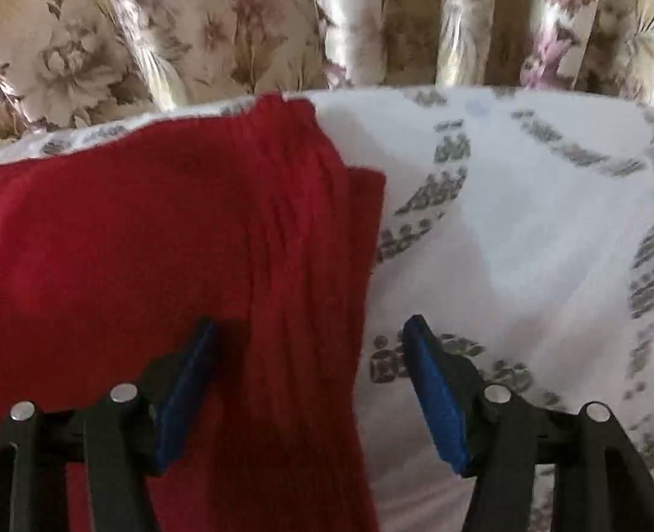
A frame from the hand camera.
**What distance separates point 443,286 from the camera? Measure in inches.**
Roughly 6.0 inches from the viewpoint.

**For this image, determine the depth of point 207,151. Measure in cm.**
Approximately 15.1 centimetres.

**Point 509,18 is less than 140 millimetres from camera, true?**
No.

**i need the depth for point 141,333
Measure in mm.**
113 millimetres or so.

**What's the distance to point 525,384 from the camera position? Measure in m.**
Depth: 0.128 metres.

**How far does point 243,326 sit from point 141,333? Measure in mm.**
I'd say 36 millimetres.

